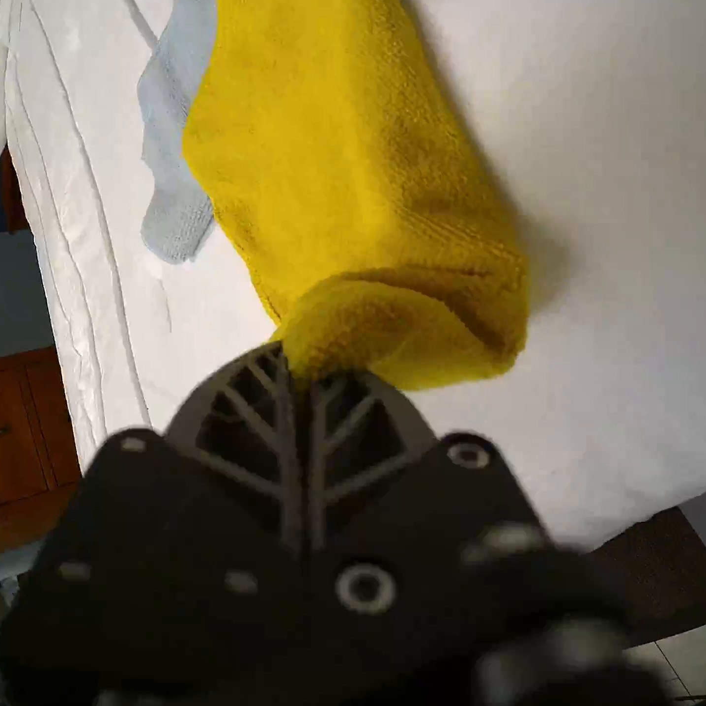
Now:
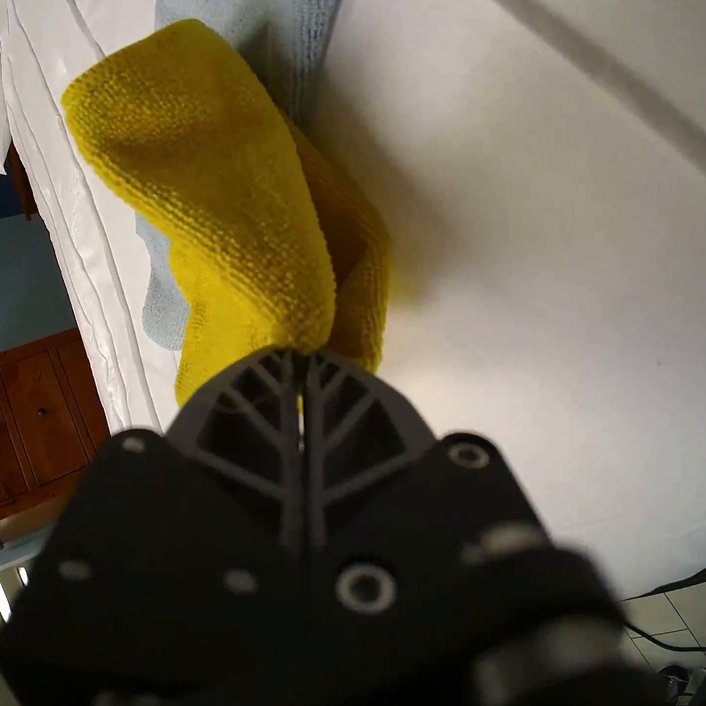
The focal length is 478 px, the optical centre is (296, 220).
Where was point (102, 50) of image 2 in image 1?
out of view
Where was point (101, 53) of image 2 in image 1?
out of view
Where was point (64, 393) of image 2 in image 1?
[28, 412]
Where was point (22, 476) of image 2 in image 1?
out of view
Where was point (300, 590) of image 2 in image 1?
on the gripper
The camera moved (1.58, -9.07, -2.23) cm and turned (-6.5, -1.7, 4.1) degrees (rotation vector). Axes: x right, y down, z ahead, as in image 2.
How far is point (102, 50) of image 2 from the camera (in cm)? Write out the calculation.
Same point in image 1: out of view, so can't triangulate
Depth ≈ 40.7 cm
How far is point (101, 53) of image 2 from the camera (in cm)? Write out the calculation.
Same point in image 1: out of view, so can't triangulate
Depth ≈ 40.8 cm
